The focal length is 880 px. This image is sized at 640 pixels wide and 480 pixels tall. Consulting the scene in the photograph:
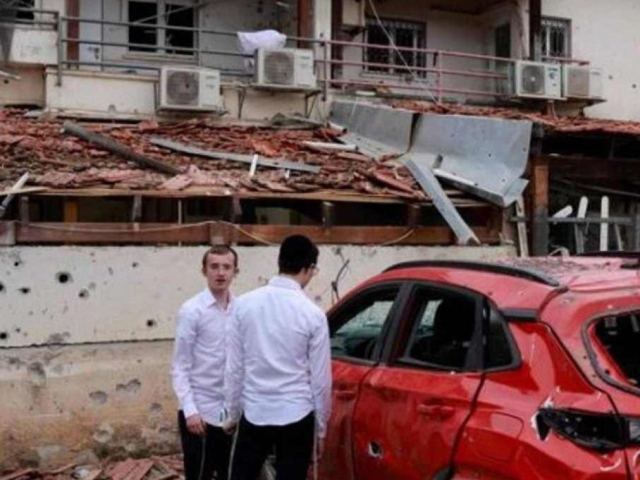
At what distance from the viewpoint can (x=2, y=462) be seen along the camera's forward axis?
7.33 meters

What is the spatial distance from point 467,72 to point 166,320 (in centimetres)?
971

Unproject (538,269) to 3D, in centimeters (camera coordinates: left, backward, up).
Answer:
(-99, -395, -13)

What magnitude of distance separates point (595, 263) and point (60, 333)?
16.2ft

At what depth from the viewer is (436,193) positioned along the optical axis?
29.8ft

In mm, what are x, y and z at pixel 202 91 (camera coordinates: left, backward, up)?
(1678, -12646, 2120)

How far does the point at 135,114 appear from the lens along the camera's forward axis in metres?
12.8

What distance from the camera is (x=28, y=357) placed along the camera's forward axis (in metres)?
7.48

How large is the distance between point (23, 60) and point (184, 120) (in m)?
2.38

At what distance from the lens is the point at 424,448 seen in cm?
384

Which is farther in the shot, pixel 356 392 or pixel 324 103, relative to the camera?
pixel 324 103

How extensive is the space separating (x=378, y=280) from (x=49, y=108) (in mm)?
8958

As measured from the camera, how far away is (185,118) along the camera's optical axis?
12949mm

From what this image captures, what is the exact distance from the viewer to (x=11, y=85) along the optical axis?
13.1 metres

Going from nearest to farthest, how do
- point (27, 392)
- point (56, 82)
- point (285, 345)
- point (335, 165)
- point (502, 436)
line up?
point (502, 436) < point (285, 345) < point (27, 392) < point (335, 165) < point (56, 82)

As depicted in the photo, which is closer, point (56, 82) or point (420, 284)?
point (420, 284)

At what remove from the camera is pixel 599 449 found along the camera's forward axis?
3.12 m

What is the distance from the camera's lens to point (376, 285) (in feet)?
15.5

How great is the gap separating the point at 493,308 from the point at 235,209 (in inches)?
191

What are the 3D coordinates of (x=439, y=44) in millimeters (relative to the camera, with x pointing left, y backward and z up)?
(-2299, -16805, 3771)

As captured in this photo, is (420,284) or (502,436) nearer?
(502,436)

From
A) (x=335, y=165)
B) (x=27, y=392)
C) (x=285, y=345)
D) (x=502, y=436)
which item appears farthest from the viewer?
(x=335, y=165)

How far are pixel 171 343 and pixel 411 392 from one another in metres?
4.37
